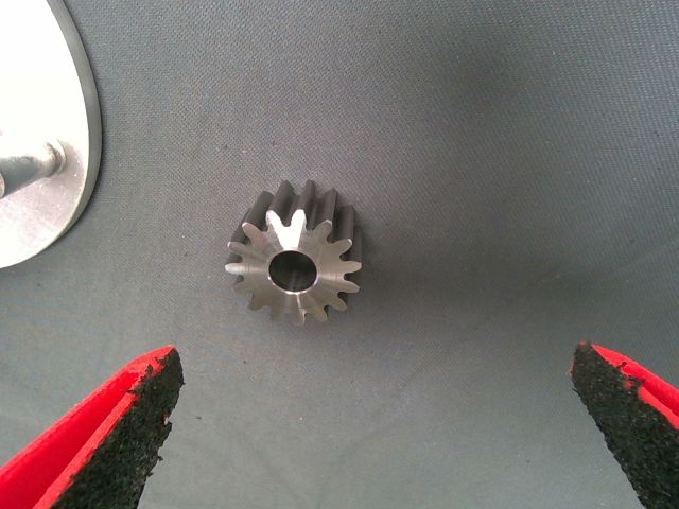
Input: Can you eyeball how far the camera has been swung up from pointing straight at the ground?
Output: 29 degrees
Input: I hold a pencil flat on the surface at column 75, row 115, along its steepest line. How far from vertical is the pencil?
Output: 88 degrees
